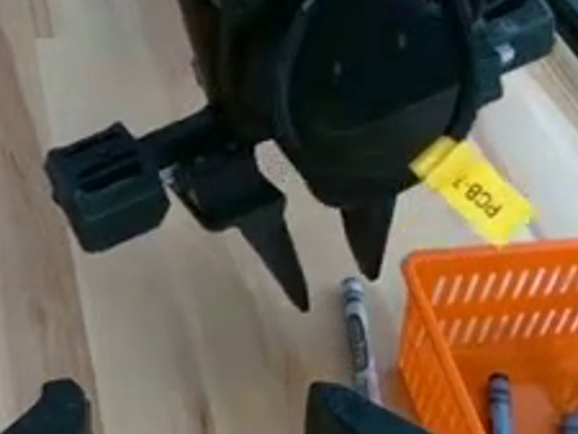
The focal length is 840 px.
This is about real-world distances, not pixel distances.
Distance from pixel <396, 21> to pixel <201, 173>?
~8.1 centimetres
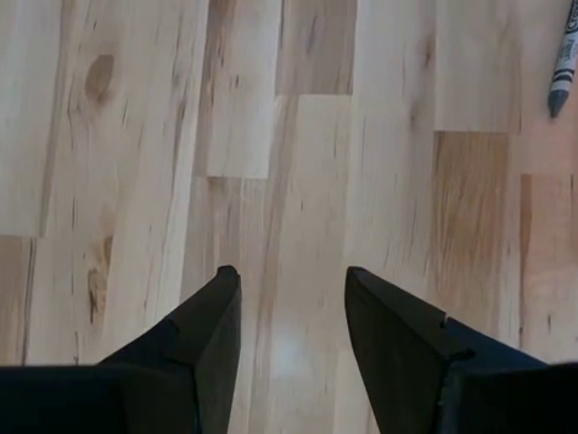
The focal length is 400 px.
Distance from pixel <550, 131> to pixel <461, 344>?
~19.3 centimetres
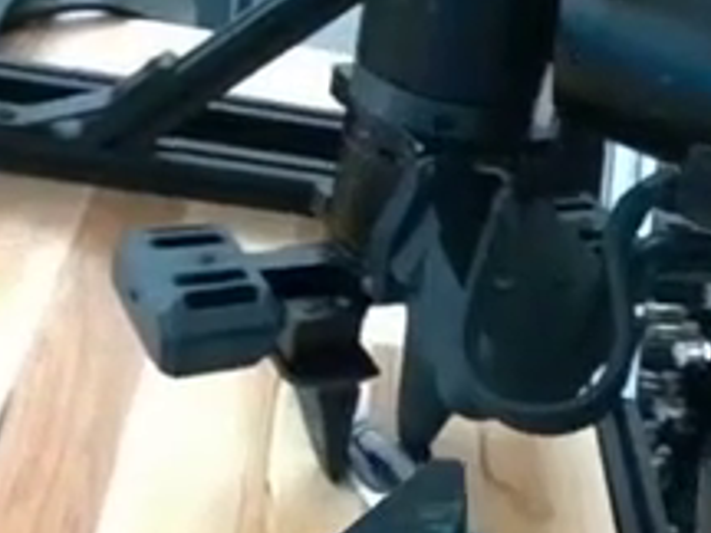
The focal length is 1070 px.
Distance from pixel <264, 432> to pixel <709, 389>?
~28.8 centimetres
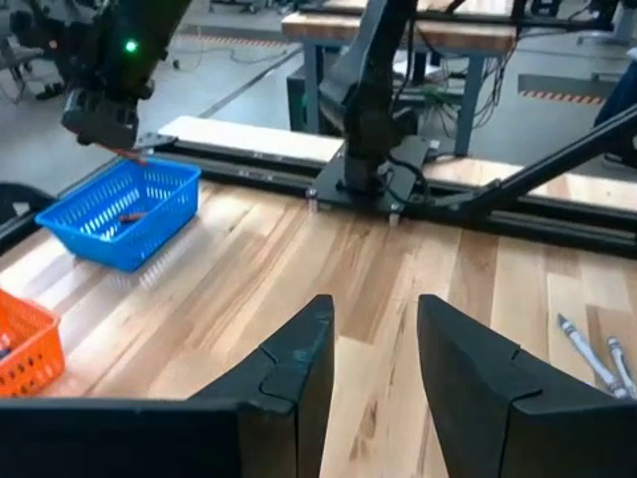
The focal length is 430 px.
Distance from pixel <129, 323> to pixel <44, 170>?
~260.5 centimetres
